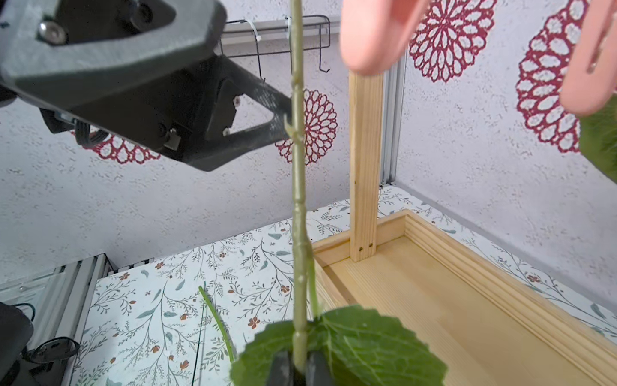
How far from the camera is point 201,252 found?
1.916 feet

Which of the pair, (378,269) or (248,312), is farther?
(378,269)

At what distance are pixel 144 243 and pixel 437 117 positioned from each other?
0.715m

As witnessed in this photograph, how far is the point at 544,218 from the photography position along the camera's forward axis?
0.512 metres

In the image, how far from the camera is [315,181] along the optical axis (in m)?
0.768

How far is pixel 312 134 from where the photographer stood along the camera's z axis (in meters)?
0.716

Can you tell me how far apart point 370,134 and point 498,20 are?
31.0 cm

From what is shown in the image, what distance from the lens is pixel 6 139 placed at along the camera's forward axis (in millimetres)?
473

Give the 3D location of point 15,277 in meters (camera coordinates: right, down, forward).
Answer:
(-0.590, 0.159, 0.551)

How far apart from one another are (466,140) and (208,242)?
62.1 centimetres

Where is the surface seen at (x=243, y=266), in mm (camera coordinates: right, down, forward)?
(-124, 132, 539)

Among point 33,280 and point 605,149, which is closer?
point 605,149

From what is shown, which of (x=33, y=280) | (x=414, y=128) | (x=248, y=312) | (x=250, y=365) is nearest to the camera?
(x=250, y=365)

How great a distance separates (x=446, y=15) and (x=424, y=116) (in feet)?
0.626

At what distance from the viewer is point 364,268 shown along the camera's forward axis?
509mm

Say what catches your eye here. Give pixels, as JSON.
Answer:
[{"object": "orange flower", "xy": [296, 202]}]

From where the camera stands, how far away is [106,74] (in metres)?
0.100

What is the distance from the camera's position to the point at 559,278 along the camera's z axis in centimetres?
49.5
